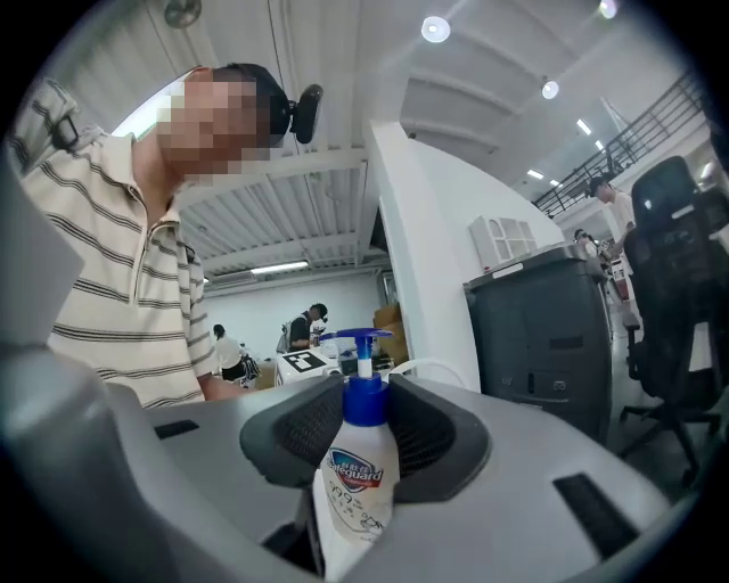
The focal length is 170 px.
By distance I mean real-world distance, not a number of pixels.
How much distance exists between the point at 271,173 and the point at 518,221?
9.938 feet

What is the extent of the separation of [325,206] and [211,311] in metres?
4.320

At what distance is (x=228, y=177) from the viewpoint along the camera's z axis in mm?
1337

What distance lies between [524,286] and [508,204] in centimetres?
258.7

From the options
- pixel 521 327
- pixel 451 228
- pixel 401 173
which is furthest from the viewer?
pixel 451 228

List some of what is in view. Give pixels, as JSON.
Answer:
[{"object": "soap dispenser", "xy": [357, 484]}]

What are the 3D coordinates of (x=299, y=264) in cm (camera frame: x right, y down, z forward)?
(-134.6, -53.1, 338.6)

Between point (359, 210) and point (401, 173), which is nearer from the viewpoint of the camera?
point (401, 173)

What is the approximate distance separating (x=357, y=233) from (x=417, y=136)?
3552 millimetres

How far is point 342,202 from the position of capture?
2320mm

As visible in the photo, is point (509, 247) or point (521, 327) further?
point (509, 247)

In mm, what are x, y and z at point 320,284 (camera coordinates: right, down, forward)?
(-1076, -159, 4135)

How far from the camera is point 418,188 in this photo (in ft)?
2.827

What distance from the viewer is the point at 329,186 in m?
1.977

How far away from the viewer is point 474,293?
30.34 inches

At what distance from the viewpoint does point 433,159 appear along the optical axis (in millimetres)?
2112

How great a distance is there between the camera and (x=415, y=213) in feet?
2.698

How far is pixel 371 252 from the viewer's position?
11.704 ft
